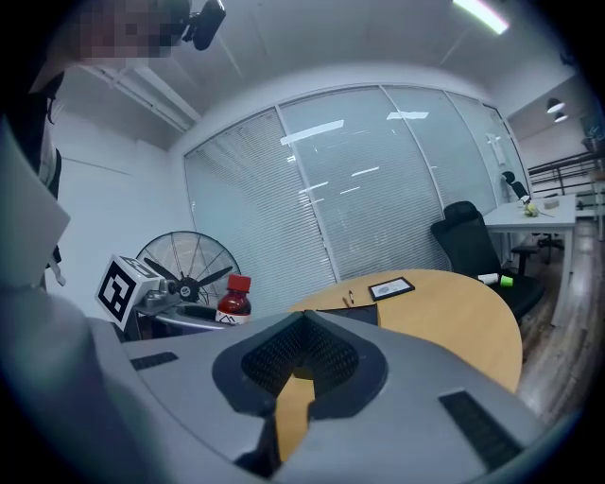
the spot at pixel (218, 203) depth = 43.4 inches
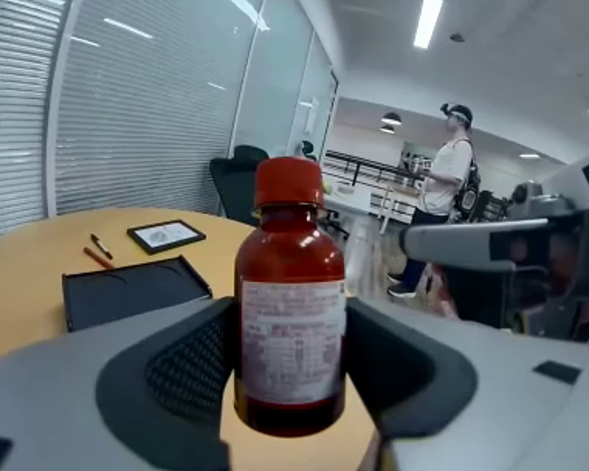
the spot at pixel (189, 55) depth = 32.6 inches
